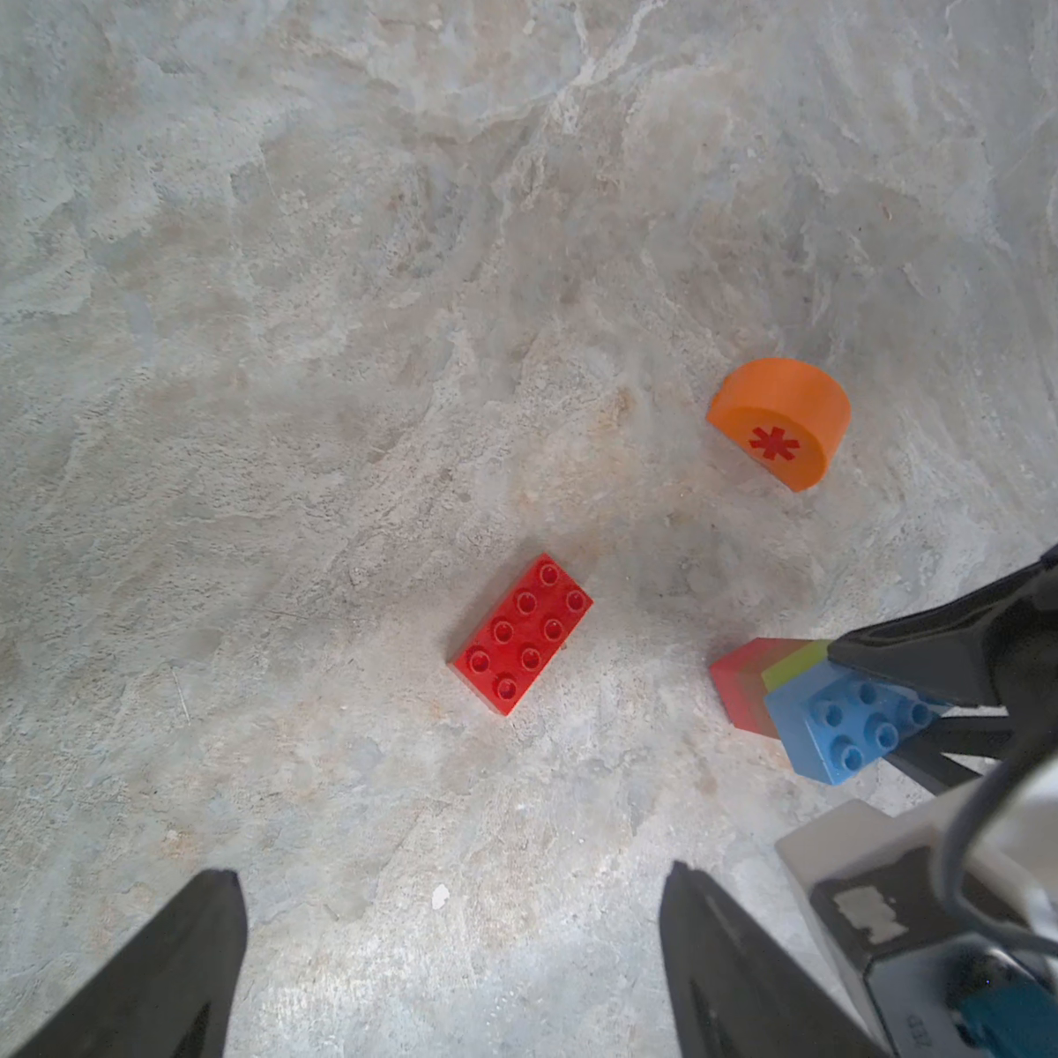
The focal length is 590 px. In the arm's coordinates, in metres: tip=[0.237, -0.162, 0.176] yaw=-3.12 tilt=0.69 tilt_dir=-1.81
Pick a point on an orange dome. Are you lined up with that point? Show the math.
Orange dome: pixel (777, 420)
Where the gripper would land if lowered vertically: (378, 758)
Gap right in the picture ≈ 0.185 m
Gap up in the picture ≈ 0.144 m
Picture right, in the arm's axes = (cos(yaw), sin(yaw)) = (cos(-3.12), sin(-3.12)) = (-1.000, -0.022)
Picture up, in the arm's axes = (-sin(yaw), cos(yaw)) = (0.022, -1.000)
Move = gap right × picture right + gap up × picture up = 0.185 × (-1.000, -0.022) + 0.144 × (0.022, -1.000) = (-0.182, -0.148) m
Target = tip + move = (0.237, -0.162) + (-0.182, -0.148) = (0.055, -0.310) m
Length of the move = √((-0.182)² + (-0.148)²) = 0.235 m
Lined up (within 0.02 m)? 0.235 ≥ 0.02, so no
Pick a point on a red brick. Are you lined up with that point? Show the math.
Red brick: pixel (525, 632)
Where the gripper would land if lowered vertically: (378, 758)
Gap right in the picture ≈ 0.060 m
Gap up in the picture ≈ 0.049 m
Picture right, in the arm's axes = (cos(yaw), sin(yaw)) = (cos(-3.12), sin(-3.12)) = (-1.000, -0.022)
Picture up, in the arm's axes = (-sin(yaw), cos(yaw)) = (0.022, -1.000)
Move = gap right × picture right + gap up × picture up = 0.060 × (-1.000, -0.022) + 0.049 × (0.022, -1.000) = (-0.059, -0.050) m
Target = tip + move = (0.237, -0.162) + (-0.059, -0.050) = (0.178, -0.212) m
Length of the move = √((-0.059)² + (-0.050)²) = 0.077 m
Lined up (within 0.02 m)? 0.077 ≥ 0.02, so no
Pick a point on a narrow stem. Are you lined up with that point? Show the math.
Narrow stem: pixel (763, 681)
Where the gripper would land if lowered vertically: (378, 758)
Gap right in the picture ≈ 0.154 m
Gap up in the picture ≈ 0.030 m
Picture right, in the arm's axes = (cos(yaw), sin(yaw)) = (cos(-3.12), sin(-3.12)) = (-1.000, -0.022)
Picture up, in the arm's axes = (-sin(yaw), cos(yaw)) = (0.022, -1.000)
Move = gap right × picture right + gap up × picture up = 0.154 × (-1.000, -0.022) + 0.030 × (0.022, -1.000) = (-0.153, -0.033) m
Target = tip + move = (0.237, -0.162) + (-0.153, -0.033) = (0.084, -0.195) m
Length of the move = √((-0.153)² + (-0.033)²) = 0.157 m
Lined up (within 0.02 m)? 0.157 ≥ 0.02, so no
